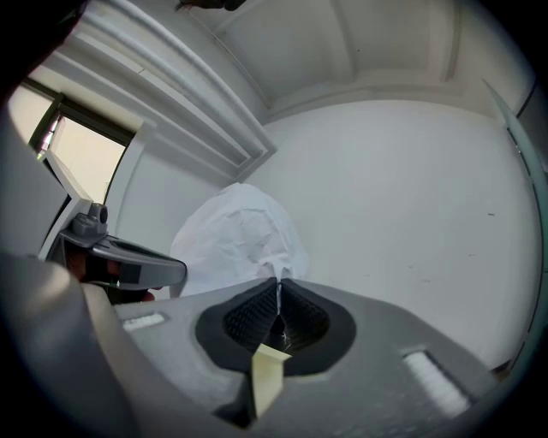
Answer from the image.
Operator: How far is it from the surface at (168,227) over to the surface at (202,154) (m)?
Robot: Straight line: 0.79 m.
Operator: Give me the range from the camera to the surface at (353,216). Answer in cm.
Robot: 77 cm from the camera.
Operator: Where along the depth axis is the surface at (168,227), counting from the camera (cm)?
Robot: Around 90 cm.
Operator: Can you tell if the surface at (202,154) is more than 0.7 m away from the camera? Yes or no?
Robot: yes
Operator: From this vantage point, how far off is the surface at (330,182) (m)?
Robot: 0.90 m or so.
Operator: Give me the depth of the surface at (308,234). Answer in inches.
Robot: Depth: 35 in.
